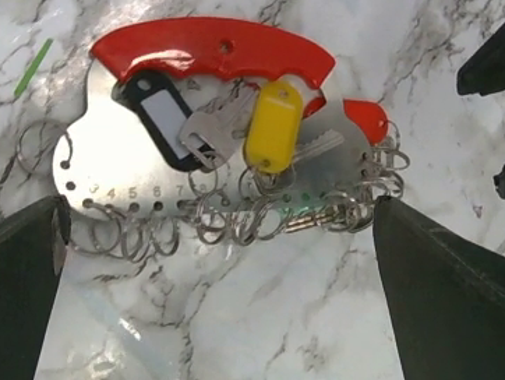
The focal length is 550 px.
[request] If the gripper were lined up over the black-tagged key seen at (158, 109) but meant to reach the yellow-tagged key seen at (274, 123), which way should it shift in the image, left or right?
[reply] Right
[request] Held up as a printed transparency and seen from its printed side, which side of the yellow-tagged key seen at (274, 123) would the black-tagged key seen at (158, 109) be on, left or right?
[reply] Left
